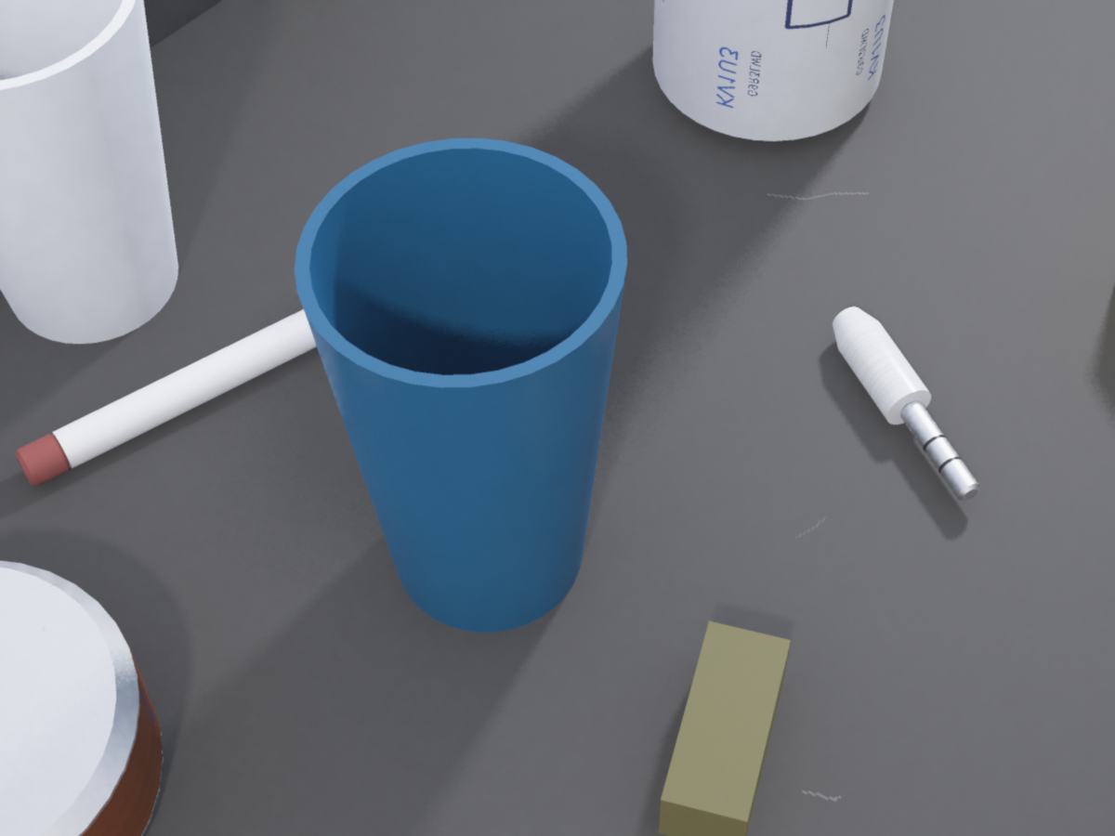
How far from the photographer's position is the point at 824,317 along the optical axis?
1.622ft

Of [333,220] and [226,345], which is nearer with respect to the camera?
[333,220]

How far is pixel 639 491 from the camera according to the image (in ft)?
1.513

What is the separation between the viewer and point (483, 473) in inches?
14.62

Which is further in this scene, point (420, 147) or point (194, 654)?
point (194, 654)

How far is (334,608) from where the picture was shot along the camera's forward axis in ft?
1.451

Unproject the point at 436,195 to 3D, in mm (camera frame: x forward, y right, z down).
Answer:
(390, -26, -48)

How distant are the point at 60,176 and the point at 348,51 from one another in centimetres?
14.9

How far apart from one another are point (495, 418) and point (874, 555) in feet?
0.444

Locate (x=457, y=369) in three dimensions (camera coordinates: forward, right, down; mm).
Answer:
(430, -24, -12)

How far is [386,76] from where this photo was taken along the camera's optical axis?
55.5cm

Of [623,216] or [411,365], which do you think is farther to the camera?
[623,216]

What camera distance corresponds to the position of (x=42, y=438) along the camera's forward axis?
1.518 ft

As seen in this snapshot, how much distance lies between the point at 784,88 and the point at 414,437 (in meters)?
0.200

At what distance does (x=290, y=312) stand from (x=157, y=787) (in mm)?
146

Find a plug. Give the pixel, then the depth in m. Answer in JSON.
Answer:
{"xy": [898, 393], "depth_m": 0.463}

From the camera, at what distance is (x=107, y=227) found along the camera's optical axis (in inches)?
18.05

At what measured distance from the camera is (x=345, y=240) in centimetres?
38.0

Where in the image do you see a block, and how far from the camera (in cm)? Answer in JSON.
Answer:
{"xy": [724, 734], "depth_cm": 40.1}
